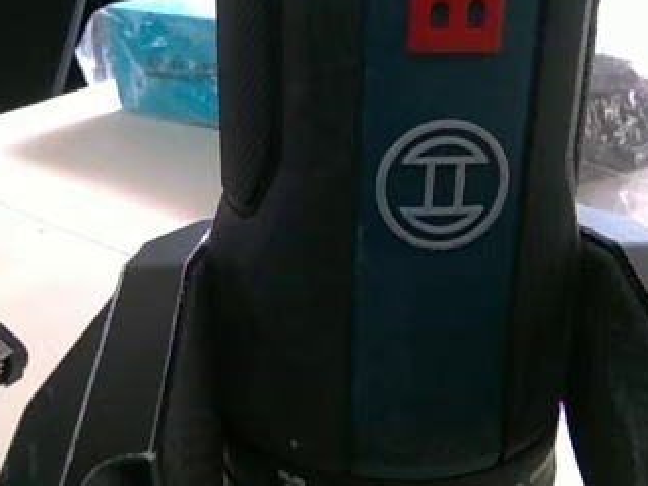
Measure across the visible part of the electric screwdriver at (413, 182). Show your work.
True size ~ 3.2 cm
Endpoints: (224, 180), (573, 185)
Apparent size = sqrt((573 - 224)**2 + (185 - 180)**2) = 349 px
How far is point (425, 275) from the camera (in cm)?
7.0
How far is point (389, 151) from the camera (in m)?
0.066
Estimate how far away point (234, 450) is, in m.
0.083
